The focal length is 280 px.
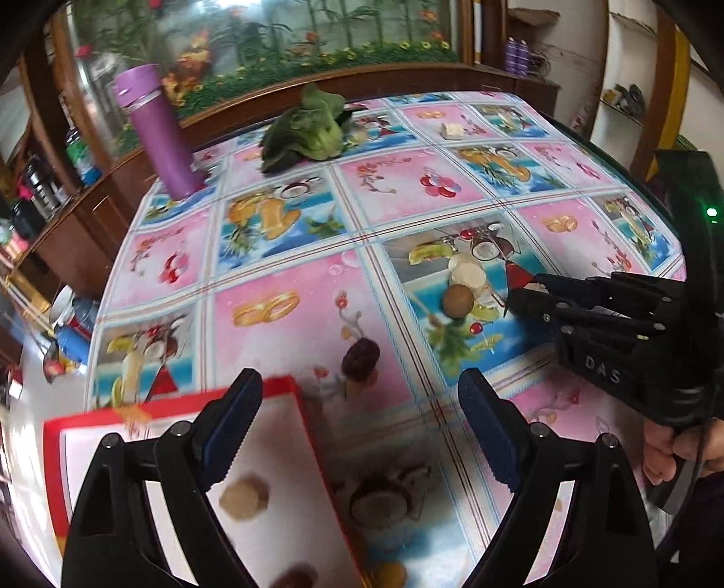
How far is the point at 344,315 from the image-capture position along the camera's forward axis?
18.9 centimetres

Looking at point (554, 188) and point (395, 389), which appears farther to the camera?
point (554, 188)

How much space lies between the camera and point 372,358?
0.523 ft

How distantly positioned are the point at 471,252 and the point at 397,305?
8.0cm

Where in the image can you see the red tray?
(307, 424)

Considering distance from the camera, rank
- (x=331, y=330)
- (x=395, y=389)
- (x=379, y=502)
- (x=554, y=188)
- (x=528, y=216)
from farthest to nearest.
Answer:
(x=554, y=188)
(x=528, y=216)
(x=331, y=330)
(x=395, y=389)
(x=379, y=502)

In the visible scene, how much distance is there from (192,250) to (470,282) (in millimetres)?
265

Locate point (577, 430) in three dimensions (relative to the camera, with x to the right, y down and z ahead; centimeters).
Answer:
(13.8, 8.4, 12.0)

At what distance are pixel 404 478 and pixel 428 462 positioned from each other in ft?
0.05

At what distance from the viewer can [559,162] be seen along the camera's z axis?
301mm

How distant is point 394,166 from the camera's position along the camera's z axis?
11.65 inches

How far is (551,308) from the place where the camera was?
0.438 ft

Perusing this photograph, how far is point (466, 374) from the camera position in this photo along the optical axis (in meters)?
0.10

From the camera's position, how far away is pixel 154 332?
197mm

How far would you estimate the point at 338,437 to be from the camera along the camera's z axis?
5.65 inches

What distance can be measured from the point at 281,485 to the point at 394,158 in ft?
1.12

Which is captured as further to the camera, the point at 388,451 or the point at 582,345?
the point at 388,451

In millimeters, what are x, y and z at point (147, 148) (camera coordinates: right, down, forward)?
(-287, -204, 255)
